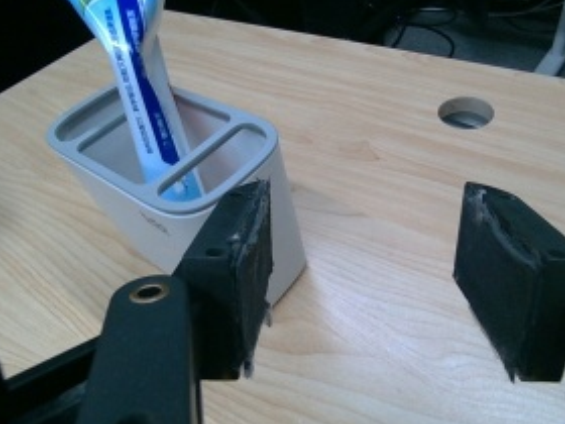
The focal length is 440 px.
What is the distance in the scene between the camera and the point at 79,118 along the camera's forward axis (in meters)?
0.296

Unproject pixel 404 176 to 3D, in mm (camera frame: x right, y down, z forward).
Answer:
(100, -29, 348)

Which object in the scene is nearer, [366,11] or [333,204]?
[333,204]

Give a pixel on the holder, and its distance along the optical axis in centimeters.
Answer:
(116, 188), 23.5 centimeters

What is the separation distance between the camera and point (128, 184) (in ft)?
0.755

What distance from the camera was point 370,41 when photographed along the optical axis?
167.8 cm

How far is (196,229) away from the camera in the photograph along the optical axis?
219 millimetres

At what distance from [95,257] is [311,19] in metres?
1.561

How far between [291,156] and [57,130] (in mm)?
183

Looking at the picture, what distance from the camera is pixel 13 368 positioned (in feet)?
1.018

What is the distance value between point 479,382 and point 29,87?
1.986 feet

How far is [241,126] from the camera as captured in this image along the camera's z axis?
0.249m

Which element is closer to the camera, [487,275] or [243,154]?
[487,275]

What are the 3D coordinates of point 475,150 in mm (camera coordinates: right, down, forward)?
(161, -52, 351)

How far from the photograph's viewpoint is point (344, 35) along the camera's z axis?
1.664m

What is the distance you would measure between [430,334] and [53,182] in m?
0.371

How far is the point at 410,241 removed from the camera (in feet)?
1.004

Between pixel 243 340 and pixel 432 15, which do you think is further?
pixel 432 15
